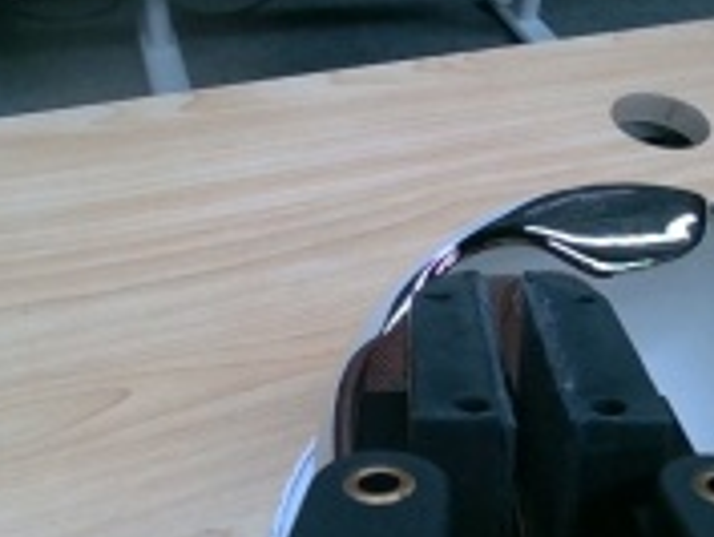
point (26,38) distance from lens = 70.5 inches
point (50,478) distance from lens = 10.5 inches
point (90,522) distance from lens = 10.1 inches
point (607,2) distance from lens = 81.3 inches
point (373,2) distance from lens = 77.7 inches
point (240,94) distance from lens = 16.8 inches
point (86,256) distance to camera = 13.4 inches
